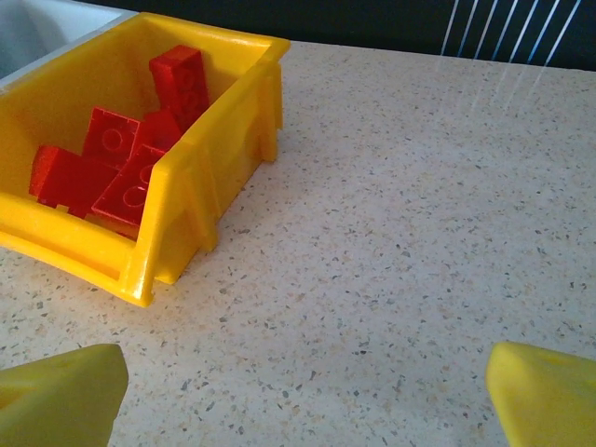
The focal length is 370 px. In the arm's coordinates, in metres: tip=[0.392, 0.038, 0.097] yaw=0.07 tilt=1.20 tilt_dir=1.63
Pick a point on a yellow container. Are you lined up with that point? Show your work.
Yellow container: pixel (197, 179)
Spot straight below the gripper: (300, 441)
Offset right in the image ≈ -0.050 m
Offset up in the image ≈ 0.098 m
Image right, in the arm's axes = (cos(yaw), sin(yaw)) = (cos(0.07), sin(0.07)) = (0.998, 0.070)
Image up, in the arm's axes = (-sin(yaw), cos(yaw)) = (-0.070, 0.998)
Move = offset right * image right + offset up * image up = -0.050 * (0.998, 0.070) + 0.098 * (-0.070, 0.998) = (-0.057, 0.094) m
Target = tip + move = (0.392, 0.038) + (-0.057, 0.094) = (0.335, 0.132) m
Distance to move = sqrt((-0.057)^2 + 0.094^2) = 0.110 m
Lined up (within 0.02 m)? 0.110 >= 0.02, so no
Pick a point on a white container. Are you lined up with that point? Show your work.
White container: pixel (40, 30)
Spot straight below the gripper: (300, 441)
Offset right in the image ≈ -0.216 m
Offset up in the image ≈ 0.283 m
Image right, in the arm's axes = (cos(yaw), sin(yaw)) = (cos(0.07), sin(0.07)) = (0.998, 0.070)
Image up, in the arm's axes = (-sin(yaw), cos(yaw)) = (-0.070, 0.998)
Move = offset right * image right + offset up * image up = -0.216 * (0.998, 0.070) + 0.283 * (-0.070, 0.998) = (-0.235, 0.267) m
Target = tip + move = (0.392, 0.038) + (-0.235, 0.267) = (0.157, 0.305) m
Distance to move = sqrt((-0.235)^2 + 0.267^2) = 0.356 m
Lined up (within 0.02 m)? 0.356 >= 0.02, so no
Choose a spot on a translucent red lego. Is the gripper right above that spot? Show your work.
Translucent red lego: pixel (179, 74)
Spot straight below the gripper: (300, 441)
Offset right in the image ≈ -0.084 m
Offset up in the image ≈ 0.205 m
Image right, in the arm's axes = (cos(yaw), sin(yaw)) = (cos(0.07), sin(0.07)) = (0.998, 0.070)
Image up, in the arm's axes = (-sin(yaw), cos(yaw)) = (-0.070, 0.998)
Move = offset right * image right + offset up * image up = -0.084 * (0.998, 0.070) + 0.205 * (-0.070, 0.998) = (-0.098, 0.199) m
Target = tip + move = (0.392, 0.038) + (-0.098, 0.199) = (0.294, 0.237) m
Distance to move = sqrt((-0.098)^2 + 0.199^2) = 0.222 m
Lined up (within 0.02 m)? 0.222 >= 0.02, so no
